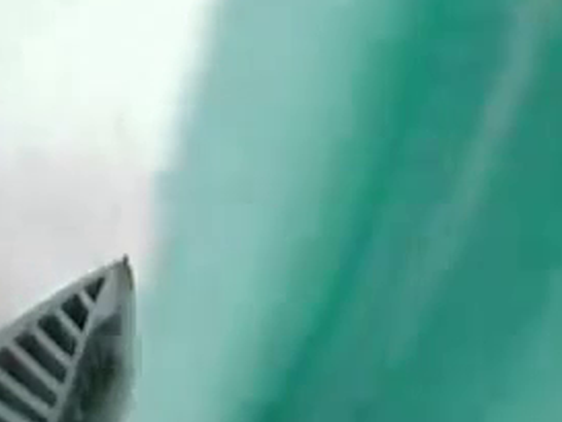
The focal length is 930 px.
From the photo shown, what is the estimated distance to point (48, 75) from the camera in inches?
9.68

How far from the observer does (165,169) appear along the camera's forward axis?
0.793 ft

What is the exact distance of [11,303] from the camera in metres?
0.222

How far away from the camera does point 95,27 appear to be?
25.3 cm

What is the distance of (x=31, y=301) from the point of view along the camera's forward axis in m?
0.223

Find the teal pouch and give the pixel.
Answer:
[476, 128]

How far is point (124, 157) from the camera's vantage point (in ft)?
0.789

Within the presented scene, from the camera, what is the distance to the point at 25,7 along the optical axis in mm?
252

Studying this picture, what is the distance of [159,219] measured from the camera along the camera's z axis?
23.5cm
